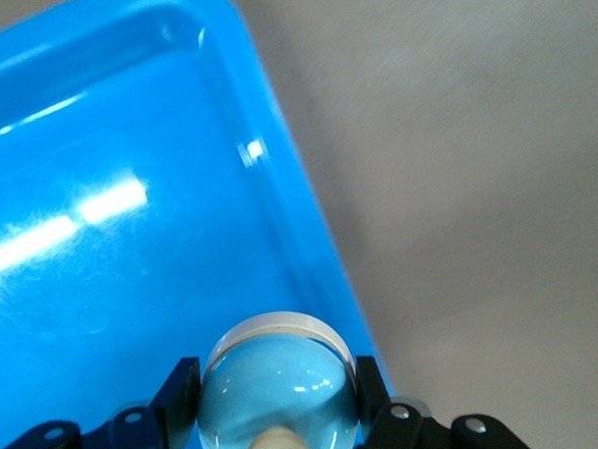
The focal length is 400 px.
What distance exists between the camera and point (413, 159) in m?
0.198

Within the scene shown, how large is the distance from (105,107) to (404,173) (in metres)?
0.152

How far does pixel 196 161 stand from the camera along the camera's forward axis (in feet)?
0.647

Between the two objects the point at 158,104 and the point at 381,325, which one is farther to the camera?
the point at 381,325

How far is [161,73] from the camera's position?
0.626 ft

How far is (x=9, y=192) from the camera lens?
7.93 inches

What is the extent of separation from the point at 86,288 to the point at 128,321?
0.028 metres

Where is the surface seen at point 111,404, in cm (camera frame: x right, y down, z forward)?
(-10.7, 10.2, 22.1)

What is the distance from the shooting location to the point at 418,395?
8.71 inches

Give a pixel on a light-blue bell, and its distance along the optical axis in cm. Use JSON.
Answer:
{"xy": [278, 391], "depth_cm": 12.0}

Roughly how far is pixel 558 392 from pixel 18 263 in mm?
306

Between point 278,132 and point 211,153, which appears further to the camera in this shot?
point 211,153

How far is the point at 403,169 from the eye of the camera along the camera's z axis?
0.653 feet

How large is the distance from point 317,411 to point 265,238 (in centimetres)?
9.9

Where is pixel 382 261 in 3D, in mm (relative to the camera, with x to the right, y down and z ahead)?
(44, 19, 207)

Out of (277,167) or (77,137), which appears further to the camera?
(77,137)

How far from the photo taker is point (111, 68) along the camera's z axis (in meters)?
0.186

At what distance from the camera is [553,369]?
217 millimetres
